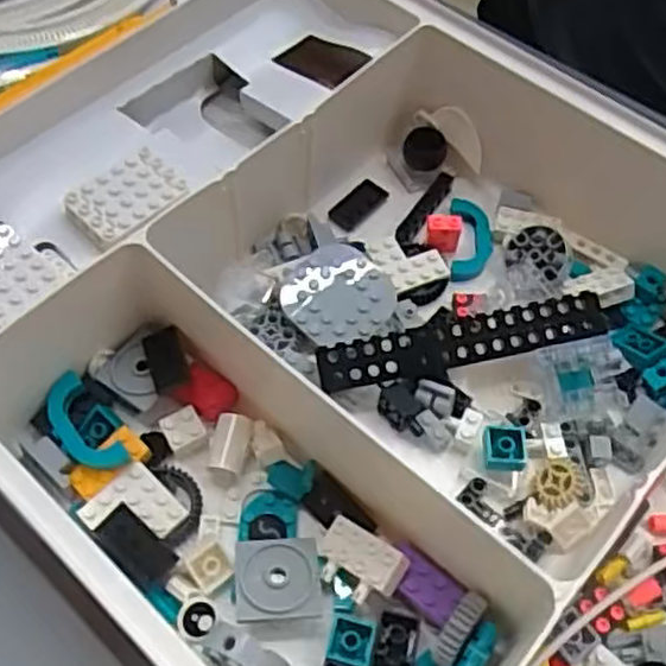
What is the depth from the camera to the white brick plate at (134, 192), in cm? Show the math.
Edge pixels: (78, 227), (169, 163)
Physical span across the line of sight ≈ 4.7 cm
Apparent span = √((169 - 78)² + (227 - 163)²) = 111 px
Focal length ≈ 810 px
Depth = focal length · physical span / apparent span = 810 · 4.7 / 111 = 34.3 cm
